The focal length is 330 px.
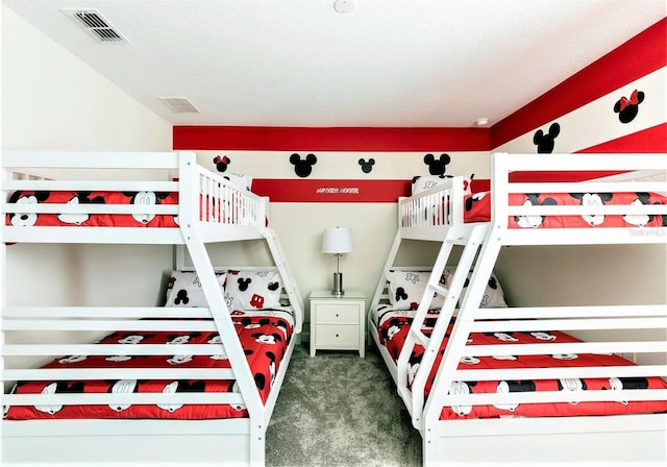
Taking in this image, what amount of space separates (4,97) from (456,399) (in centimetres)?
266

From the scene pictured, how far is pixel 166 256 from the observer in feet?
10.4

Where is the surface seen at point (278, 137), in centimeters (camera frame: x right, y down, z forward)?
(-56, -99, 335)

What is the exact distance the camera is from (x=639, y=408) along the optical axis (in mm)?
1540

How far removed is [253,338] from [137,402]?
0.79m

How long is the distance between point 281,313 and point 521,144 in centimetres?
257

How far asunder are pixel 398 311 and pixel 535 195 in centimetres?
166

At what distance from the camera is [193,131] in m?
3.33

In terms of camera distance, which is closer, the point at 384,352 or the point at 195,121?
the point at 384,352

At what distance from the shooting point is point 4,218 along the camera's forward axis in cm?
145

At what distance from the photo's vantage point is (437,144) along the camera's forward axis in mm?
3379

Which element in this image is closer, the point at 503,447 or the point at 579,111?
the point at 503,447

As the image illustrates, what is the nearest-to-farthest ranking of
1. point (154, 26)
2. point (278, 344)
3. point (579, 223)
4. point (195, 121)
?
point (579, 223)
point (154, 26)
point (278, 344)
point (195, 121)

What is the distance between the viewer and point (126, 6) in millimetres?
1608

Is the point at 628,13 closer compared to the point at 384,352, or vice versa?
the point at 628,13

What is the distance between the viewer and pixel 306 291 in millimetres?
3410

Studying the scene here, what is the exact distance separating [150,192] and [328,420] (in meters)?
1.68

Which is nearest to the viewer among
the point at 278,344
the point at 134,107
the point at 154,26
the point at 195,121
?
the point at 154,26

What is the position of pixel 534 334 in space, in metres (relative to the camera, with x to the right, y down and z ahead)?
(1.40, 0.70, 2.28)

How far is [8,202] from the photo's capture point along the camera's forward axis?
1465mm

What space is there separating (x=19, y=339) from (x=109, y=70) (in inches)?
69.2

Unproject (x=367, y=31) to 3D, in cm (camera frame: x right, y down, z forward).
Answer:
(19, -111, 179)

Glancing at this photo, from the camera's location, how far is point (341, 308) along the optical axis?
3008mm
